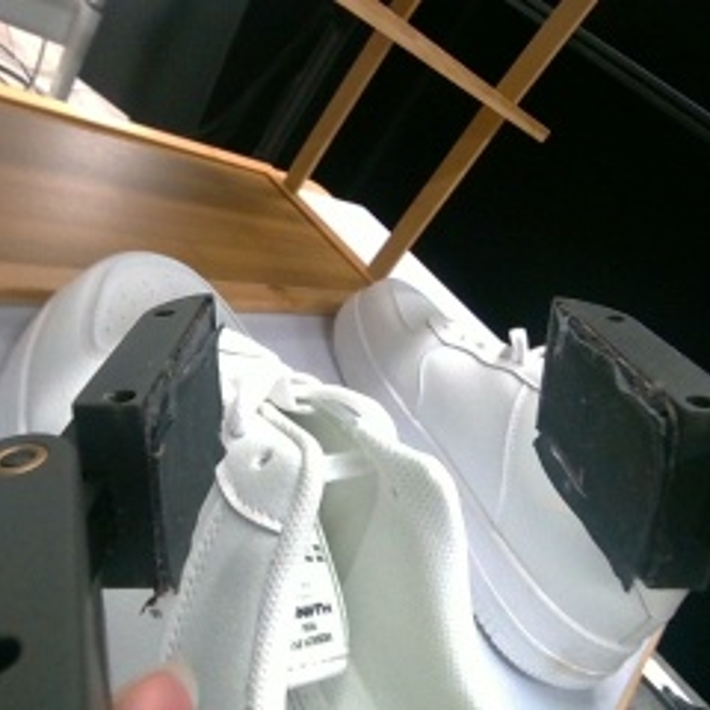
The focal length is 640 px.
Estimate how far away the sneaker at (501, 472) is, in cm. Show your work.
Actual size ≈ 25.6 cm
Endpoints: (389, 282), (618, 669)
Size in pixels = √((618 − 389)² + (669 − 282)²) = 450 px
Depth = focal length × actual size ÷ size in pixels = 640 × 25.6 ÷ 450 = 36.4 cm
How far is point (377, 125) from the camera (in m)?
1.63
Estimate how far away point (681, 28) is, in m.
1.21
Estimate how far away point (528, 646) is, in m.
0.30
